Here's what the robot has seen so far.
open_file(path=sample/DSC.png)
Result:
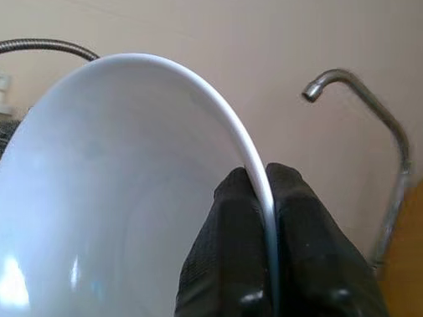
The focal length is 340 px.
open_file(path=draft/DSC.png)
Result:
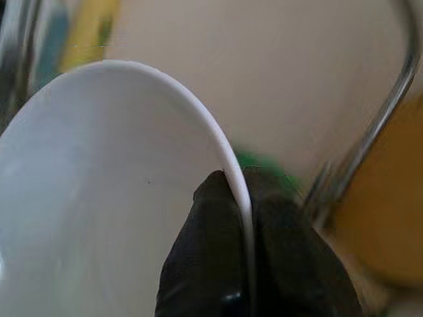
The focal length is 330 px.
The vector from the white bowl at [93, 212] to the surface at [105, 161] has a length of 2.5cm.
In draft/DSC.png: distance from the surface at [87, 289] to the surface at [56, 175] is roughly 5.4cm
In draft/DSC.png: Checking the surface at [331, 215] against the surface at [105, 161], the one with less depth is the surface at [105, 161].
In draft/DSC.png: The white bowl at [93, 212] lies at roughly 15.0cm from the camera.
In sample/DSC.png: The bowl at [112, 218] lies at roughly 15.6cm from the camera.
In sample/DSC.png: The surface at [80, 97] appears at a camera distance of 13.6cm.
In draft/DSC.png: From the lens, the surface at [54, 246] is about 15.0cm away.
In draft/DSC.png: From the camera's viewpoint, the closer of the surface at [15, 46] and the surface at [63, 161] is the surface at [63, 161].
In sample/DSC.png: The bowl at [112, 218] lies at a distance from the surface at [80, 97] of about 5.6cm.
